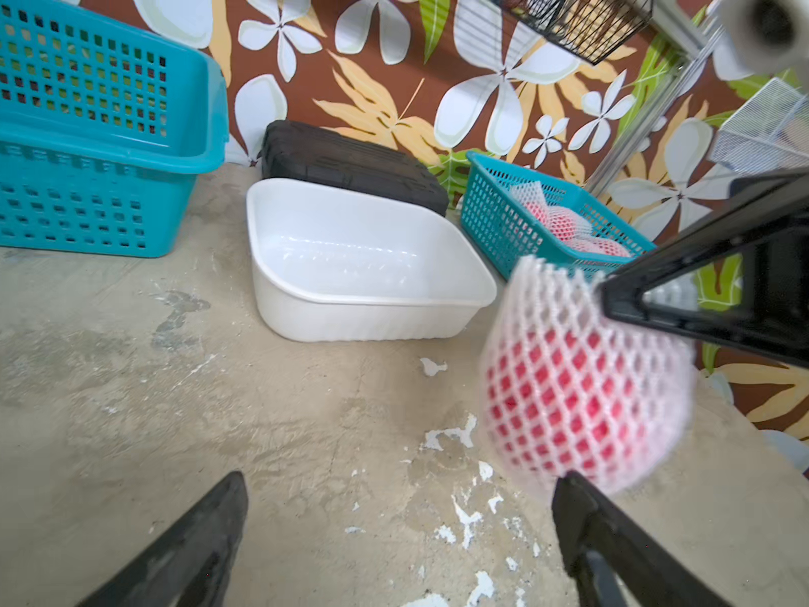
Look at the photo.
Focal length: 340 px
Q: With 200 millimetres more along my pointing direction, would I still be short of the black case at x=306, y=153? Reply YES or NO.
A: YES
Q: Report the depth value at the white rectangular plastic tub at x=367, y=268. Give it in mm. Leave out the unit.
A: 399
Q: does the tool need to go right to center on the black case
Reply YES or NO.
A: NO
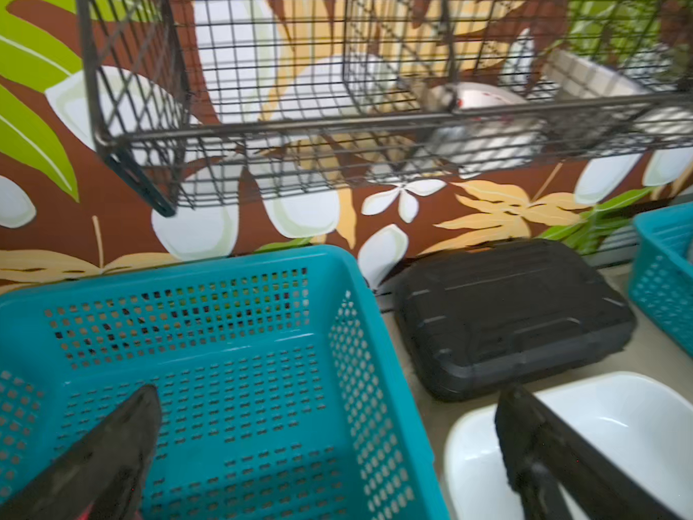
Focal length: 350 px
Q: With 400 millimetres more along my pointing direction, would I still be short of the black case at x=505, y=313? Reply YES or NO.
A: NO
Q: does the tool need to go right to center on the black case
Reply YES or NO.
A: YES
